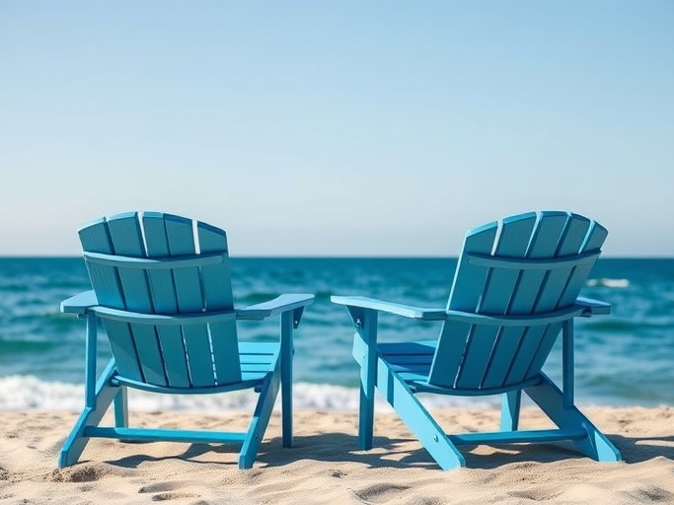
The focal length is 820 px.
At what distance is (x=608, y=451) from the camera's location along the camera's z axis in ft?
10.7

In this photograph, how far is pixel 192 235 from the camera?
10.0ft

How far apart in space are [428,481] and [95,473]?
1273 millimetres

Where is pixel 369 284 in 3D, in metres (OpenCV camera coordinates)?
(0.95, 0.94, 23.81)

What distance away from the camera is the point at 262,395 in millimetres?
3370

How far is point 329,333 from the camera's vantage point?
11.1m

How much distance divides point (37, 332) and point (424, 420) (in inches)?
369

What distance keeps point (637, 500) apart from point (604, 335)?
30.3 ft

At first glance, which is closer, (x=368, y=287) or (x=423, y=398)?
(x=423, y=398)

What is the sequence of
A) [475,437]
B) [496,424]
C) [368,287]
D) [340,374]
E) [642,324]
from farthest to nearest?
[368,287] → [642,324] → [340,374] → [496,424] → [475,437]

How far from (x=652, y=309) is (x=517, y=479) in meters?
13.2

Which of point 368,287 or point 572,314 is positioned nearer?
point 572,314

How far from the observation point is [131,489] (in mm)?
2876

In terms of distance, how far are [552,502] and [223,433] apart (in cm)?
131

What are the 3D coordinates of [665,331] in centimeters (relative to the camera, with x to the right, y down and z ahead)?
(485, 117, 1208)

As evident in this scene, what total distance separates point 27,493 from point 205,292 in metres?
0.95

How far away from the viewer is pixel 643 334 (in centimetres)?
1174

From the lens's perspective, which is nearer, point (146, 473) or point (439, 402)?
point (146, 473)

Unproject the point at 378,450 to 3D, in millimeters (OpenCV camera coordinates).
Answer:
(186, 890, 3670)

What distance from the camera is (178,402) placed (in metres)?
6.47

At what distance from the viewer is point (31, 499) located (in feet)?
8.95

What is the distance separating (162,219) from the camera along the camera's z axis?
299cm

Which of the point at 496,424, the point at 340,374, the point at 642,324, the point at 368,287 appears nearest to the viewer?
the point at 496,424
